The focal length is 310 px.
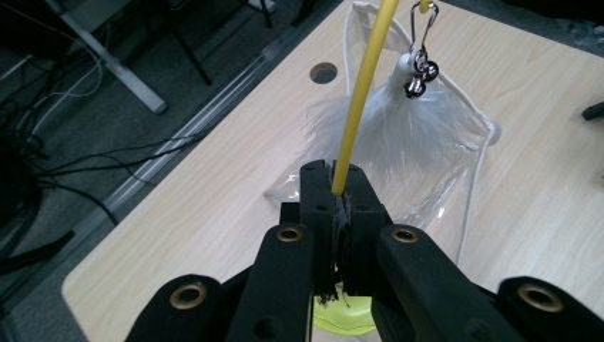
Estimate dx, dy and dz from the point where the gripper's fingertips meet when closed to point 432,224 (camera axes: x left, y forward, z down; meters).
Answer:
(-0.164, 0.299, 0.064)

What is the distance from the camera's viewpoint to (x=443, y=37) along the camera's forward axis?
0.538 metres

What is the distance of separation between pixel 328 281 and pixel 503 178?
42.7cm

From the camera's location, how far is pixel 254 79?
1.435 m

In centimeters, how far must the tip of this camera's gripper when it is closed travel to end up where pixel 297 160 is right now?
37.8

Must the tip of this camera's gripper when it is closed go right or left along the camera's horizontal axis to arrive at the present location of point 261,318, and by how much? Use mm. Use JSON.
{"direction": "left", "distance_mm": 16}

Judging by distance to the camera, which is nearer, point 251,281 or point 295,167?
point 251,281

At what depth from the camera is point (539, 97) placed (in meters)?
0.460

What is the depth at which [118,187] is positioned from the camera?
1.327 m

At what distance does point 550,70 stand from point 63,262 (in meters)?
1.622

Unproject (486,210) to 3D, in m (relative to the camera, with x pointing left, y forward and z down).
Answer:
(-0.244, 0.407, 0.052)

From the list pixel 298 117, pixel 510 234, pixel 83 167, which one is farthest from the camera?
pixel 83 167

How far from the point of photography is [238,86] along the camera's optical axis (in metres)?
1.432

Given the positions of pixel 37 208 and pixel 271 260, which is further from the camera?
pixel 37 208

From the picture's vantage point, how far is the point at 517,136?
1.448 ft

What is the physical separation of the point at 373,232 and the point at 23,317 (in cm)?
161.5

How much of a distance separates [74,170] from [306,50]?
1354mm

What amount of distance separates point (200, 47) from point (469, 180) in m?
1.528

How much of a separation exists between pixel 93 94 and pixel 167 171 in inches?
27.87

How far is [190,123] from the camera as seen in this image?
1.395 meters

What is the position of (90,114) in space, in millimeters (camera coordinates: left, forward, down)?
(1059, 1534, -283)

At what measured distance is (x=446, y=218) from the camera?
412mm

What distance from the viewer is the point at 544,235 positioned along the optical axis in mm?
383

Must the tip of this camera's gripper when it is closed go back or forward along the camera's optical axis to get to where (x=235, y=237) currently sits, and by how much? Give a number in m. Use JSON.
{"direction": "forward", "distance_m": 0.344}

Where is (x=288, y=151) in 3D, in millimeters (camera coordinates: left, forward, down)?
(22, 499, -31)

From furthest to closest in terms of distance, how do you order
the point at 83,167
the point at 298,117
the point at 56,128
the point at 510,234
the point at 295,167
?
the point at 56,128, the point at 83,167, the point at 298,117, the point at 295,167, the point at 510,234

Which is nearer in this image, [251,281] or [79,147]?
[251,281]
